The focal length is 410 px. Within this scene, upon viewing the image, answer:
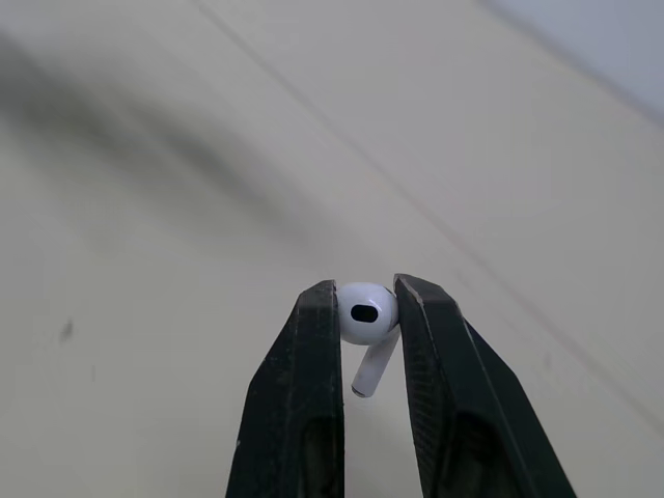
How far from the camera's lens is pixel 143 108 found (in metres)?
0.28

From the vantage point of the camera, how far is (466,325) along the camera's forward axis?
0.237 ft

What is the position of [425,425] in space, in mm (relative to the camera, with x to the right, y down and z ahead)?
(17, 31, 71)

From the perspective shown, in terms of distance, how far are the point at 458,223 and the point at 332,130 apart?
0.12 meters

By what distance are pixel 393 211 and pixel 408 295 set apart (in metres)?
0.19

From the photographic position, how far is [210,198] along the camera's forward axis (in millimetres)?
246

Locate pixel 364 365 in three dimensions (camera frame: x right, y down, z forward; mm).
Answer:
(9, 30, 108)

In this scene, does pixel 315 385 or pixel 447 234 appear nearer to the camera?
pixel 315 385

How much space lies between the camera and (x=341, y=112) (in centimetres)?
31.5

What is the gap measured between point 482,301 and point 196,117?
0.23 m

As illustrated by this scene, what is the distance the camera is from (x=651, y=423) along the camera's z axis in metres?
0.23

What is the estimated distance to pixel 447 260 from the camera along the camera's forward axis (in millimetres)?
261

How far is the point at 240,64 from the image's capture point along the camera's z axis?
1.079ft

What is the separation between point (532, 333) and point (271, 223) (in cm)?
17.3

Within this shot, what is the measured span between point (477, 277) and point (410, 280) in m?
0.18

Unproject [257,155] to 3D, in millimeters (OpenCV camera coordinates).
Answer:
(-50, -67, 275)

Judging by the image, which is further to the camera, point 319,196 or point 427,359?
point 319,196

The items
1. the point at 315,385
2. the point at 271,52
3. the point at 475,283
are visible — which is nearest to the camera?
the point at 315,385

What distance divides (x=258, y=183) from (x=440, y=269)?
129 mm

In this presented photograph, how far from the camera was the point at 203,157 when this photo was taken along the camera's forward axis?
0.870 ft

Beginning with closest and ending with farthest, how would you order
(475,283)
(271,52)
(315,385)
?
(315,385) < (475,283) < (271,52)

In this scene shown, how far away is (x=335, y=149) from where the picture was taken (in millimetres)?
292
